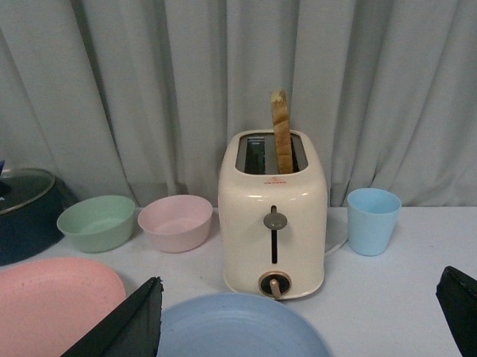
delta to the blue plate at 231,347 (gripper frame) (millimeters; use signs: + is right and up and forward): -39, -254, 167
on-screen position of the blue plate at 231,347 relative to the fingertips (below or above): below
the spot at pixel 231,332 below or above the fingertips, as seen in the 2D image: below
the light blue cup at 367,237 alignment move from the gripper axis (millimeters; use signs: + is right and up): 146, -216
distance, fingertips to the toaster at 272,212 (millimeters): 250
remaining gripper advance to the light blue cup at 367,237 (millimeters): 321
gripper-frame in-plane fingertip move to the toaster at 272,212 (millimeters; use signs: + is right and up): 5, -113
